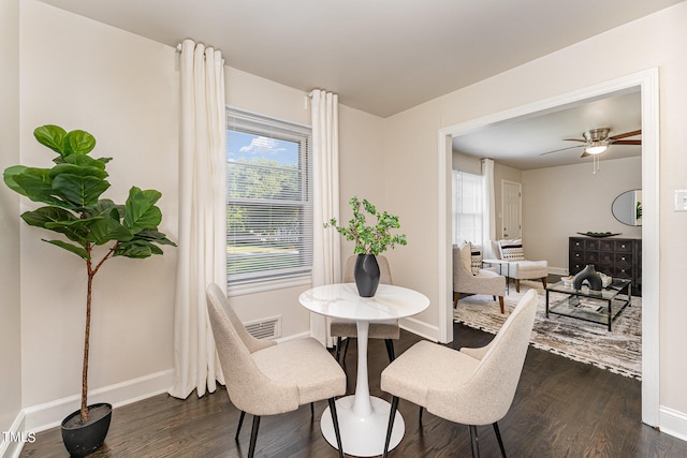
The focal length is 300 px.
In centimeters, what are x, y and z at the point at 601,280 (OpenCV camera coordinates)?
(334, 67, 385)

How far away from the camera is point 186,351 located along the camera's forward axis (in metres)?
2.13

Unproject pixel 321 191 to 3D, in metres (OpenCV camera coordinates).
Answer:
(-0.21, -0.37, 2.91)

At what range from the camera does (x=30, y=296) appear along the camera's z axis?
1.74 m

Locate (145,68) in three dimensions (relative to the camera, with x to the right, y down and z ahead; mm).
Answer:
(-1405, -1142, 2113)

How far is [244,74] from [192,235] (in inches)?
56.6

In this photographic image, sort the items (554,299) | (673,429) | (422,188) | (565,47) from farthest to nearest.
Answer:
(554,299), (422,188), (565,47), (673,429)

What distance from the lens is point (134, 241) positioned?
1.71 meters

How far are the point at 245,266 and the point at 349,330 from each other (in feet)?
3.48

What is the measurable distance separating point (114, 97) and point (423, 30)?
2.12 metres

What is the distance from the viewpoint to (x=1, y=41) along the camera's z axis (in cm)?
149

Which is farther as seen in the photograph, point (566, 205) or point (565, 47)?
point (566, 205)

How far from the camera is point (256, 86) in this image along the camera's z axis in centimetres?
263

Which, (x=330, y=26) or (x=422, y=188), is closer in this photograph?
(x=330, y=26)

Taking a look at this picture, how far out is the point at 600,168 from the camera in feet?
20.7

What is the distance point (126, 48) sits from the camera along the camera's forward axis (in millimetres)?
2041

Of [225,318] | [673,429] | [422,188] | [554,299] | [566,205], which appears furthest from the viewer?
[566,205]

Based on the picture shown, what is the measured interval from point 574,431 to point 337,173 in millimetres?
2612

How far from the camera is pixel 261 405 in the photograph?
4.41ft

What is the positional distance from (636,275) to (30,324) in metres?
8.04

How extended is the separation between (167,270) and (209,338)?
599 millimetres

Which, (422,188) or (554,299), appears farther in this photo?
(554,299)

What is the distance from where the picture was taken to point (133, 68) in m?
2.07
